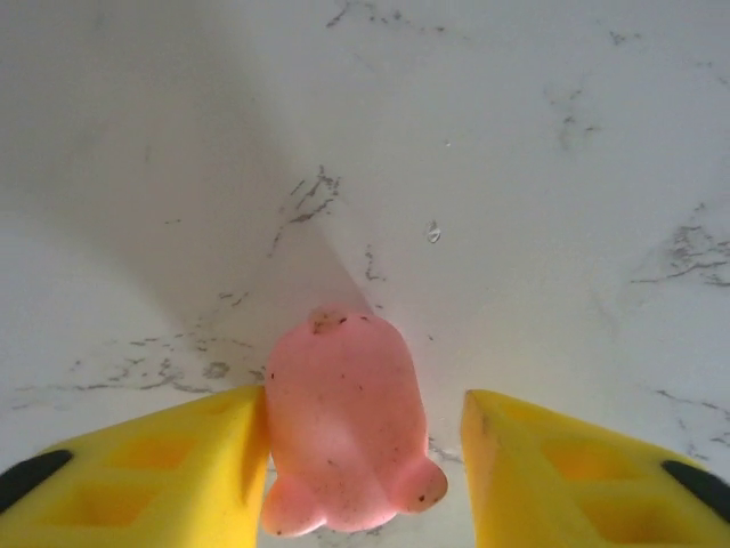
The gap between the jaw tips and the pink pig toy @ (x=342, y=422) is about 1.5 centimeters.
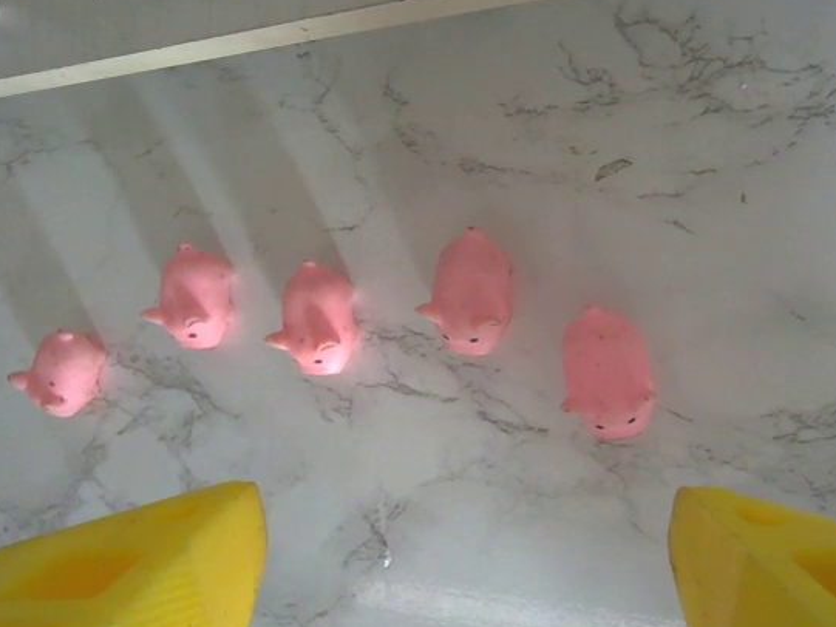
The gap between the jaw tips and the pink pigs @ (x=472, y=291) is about 13.8 centimeters.
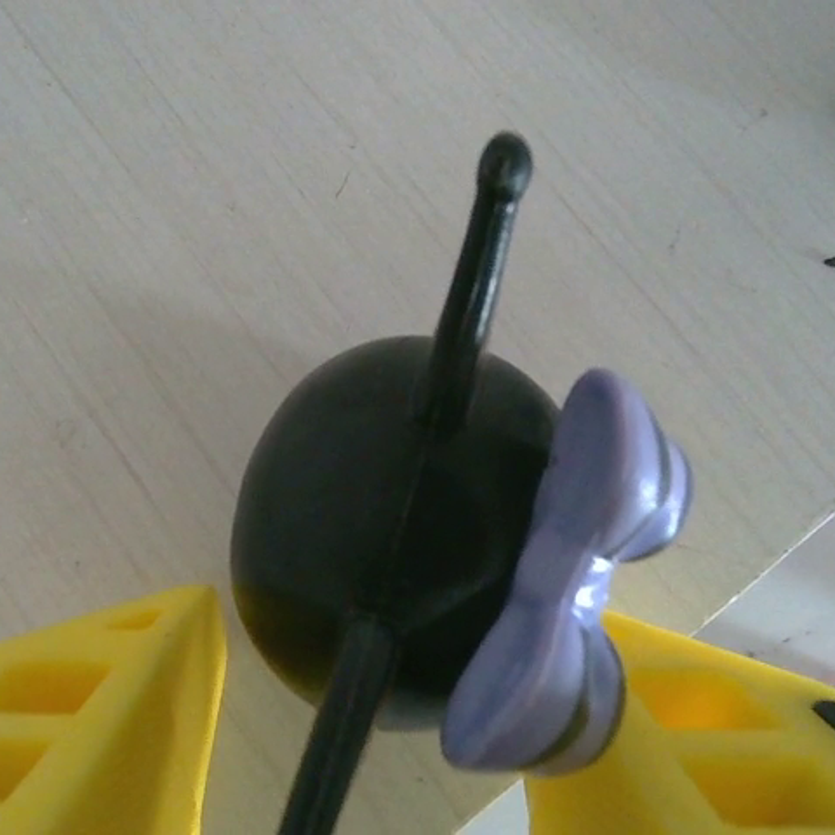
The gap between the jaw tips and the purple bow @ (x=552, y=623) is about 4.2 centimeters.
